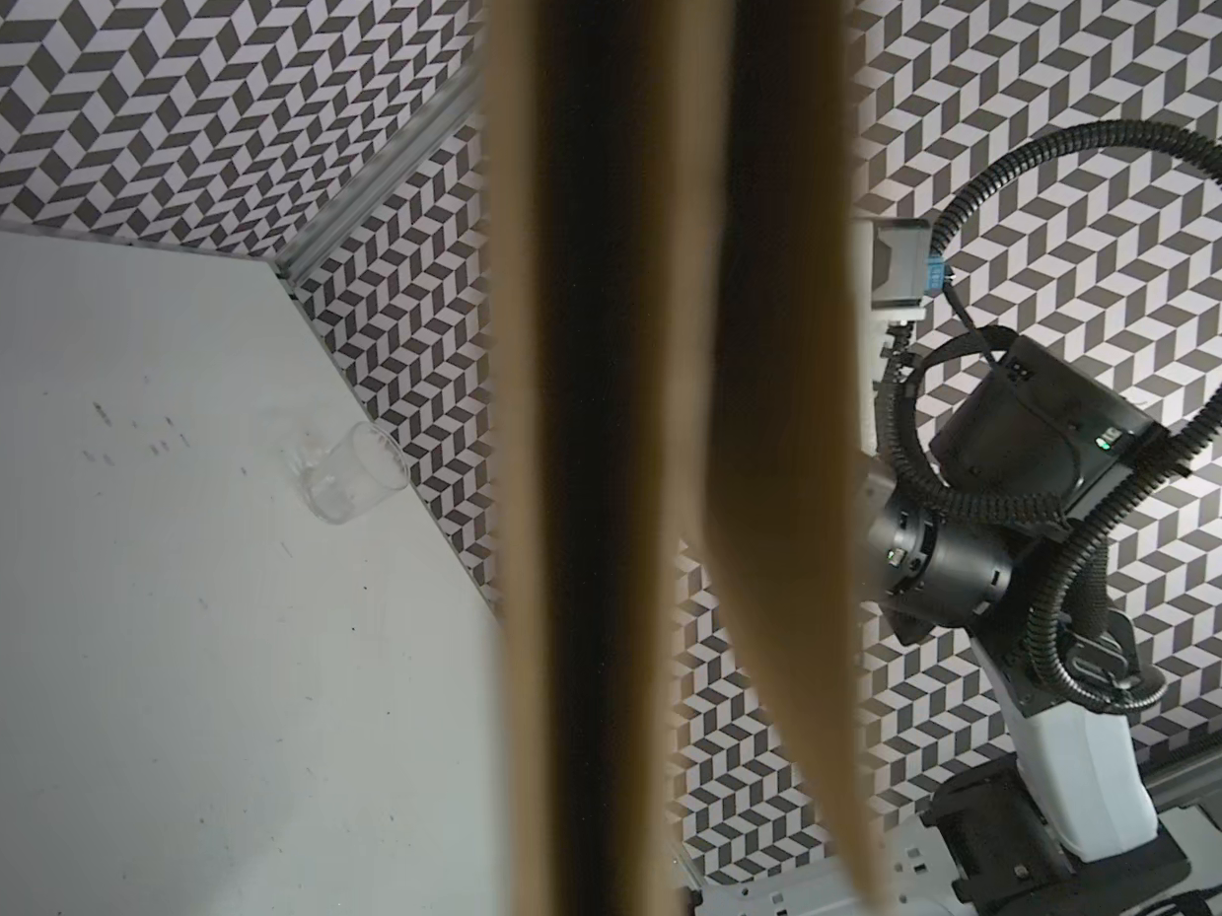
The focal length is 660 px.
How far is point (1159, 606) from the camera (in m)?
0.661
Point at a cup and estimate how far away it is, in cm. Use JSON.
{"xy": [358, 475], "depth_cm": 63.8}
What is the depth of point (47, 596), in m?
0.409
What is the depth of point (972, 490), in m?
0.276
